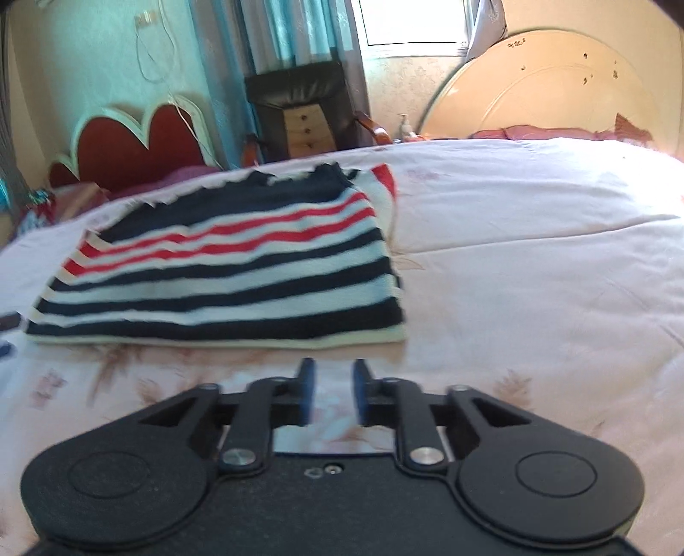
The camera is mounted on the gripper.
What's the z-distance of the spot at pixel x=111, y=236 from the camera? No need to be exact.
~0.37 meters
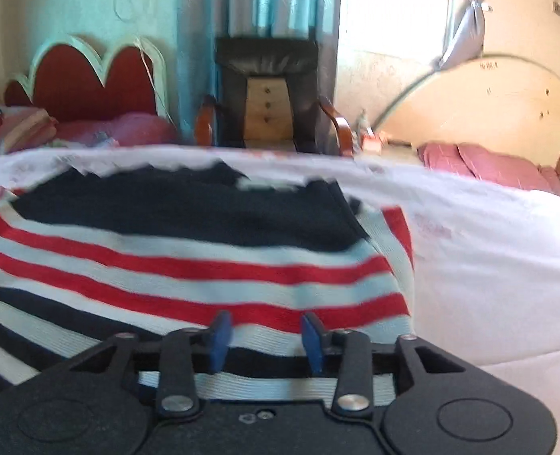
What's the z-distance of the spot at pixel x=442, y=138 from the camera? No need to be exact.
~1.41 meters
